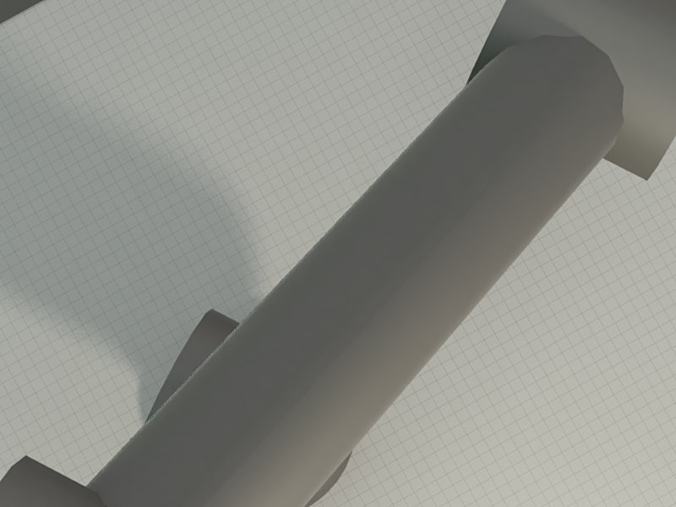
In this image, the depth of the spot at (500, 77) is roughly 38.3in.
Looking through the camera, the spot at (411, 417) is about 53.8in away.
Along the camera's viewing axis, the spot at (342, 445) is 34.1in out.
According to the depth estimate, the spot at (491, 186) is 36.6in from the camera.
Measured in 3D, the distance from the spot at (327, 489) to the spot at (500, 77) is 17.1in.
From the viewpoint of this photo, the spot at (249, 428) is 32.9in away.
